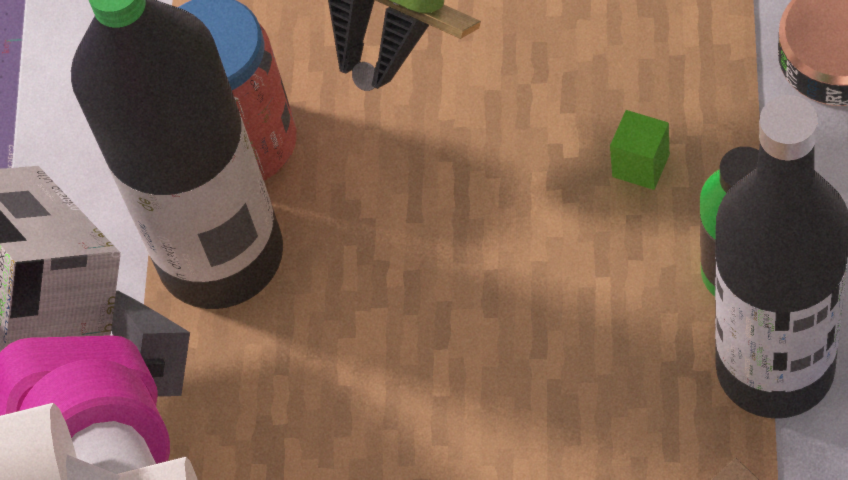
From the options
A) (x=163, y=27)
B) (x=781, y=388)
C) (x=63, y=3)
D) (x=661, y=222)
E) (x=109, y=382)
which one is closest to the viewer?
(x=109, y=382)

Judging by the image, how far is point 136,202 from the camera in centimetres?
140.9

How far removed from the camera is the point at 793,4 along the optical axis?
5.075ft

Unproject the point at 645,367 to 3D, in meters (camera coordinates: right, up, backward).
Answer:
(0.143, -0.082, -1.466)

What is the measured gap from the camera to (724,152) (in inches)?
60.43

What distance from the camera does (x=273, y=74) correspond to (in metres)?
1.491

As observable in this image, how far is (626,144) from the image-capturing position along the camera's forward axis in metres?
1.498

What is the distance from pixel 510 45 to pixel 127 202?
12.60 inches

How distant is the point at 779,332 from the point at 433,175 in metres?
0.315

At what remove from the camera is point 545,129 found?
5.116 feet

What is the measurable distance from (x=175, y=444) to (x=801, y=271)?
0.441 meters

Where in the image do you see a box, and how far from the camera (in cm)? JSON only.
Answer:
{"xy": [51, 263], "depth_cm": 131.5}

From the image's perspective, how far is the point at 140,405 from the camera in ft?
3.939

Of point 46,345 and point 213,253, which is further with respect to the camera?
point 213,253

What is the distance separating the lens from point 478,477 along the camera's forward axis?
1443mm

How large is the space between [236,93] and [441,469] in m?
0.275

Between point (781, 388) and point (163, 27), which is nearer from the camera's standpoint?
point (163, 27)

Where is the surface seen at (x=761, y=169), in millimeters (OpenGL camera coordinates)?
(182, 38, -1228)
